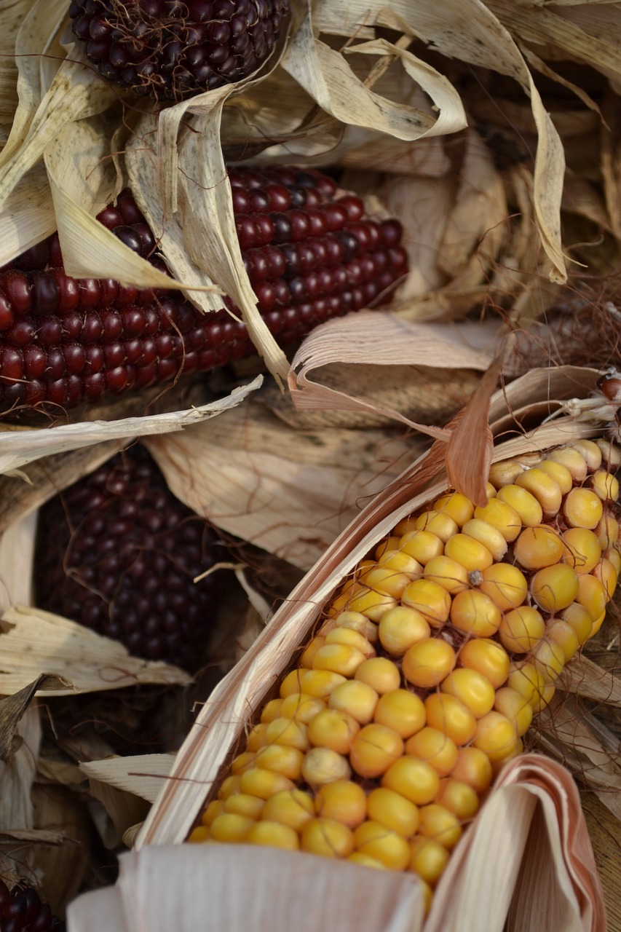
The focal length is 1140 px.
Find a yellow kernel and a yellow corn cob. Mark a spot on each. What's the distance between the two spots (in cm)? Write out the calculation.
Yellow kernel: pixel (375, 749), depth: about 19.1 cm
Yellow corn cob: pixel (431, 671), depth: about 19.9 cm
Gap across the image: about 1.5 cm
Depth gap = 19.9 - 19.1 = 0.8 cm
Distance = sqrt(gap across the image^2 + depth gap^2) = sqrt(1.5^2 + 0.8^2) = 1.7 cm
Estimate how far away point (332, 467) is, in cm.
28.2
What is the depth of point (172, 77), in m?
0.24
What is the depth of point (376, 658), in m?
0.20
